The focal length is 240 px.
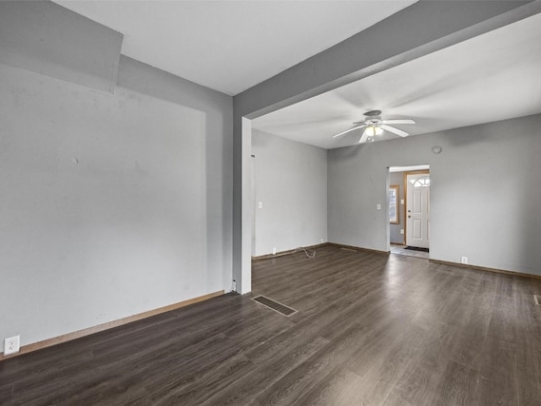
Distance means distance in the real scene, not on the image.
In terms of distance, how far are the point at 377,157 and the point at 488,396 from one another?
17.0 feet

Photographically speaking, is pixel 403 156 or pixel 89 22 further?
pixel 403 156

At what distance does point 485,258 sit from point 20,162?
21.9ft

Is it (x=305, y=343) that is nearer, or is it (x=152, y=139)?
(x=305, y=343)

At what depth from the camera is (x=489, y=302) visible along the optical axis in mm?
3016

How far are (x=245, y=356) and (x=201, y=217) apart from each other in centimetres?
175

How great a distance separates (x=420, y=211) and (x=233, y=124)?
20.0 ft

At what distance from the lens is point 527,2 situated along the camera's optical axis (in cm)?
130

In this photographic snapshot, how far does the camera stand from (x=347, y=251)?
613cm

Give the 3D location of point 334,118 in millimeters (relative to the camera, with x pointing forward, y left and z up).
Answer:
(4304, -1157, 1515)

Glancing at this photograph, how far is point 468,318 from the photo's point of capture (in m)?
2.63

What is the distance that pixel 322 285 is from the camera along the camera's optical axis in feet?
12.1

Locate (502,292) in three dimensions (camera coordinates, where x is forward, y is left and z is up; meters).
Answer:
(3.35, -3.38, -1.30)

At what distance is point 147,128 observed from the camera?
2830mm

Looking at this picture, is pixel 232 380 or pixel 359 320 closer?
pixel 232 380

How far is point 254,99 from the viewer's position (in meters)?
3.17

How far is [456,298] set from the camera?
3.18 metres

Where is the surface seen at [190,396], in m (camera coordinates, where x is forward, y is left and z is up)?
(1.66, 0.52, -1.29)

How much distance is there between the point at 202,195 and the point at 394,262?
416 centimetres

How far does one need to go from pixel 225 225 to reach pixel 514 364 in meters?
3.19

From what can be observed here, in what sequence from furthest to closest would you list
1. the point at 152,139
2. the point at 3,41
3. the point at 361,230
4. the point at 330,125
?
the point at 361,230, the point at 330,125, the point at 152,139, the point at 3,41

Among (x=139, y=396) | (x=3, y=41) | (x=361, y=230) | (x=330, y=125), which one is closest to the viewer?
(x=139, y=396)

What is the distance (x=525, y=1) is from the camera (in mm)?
1300
